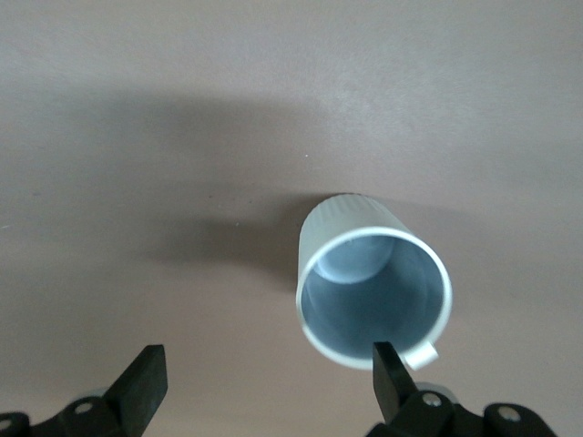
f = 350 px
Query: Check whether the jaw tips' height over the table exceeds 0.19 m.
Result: nope
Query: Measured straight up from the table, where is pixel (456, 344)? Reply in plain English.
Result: It's 0.000 m up.
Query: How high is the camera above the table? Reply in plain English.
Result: The camera is at 0.255 m.
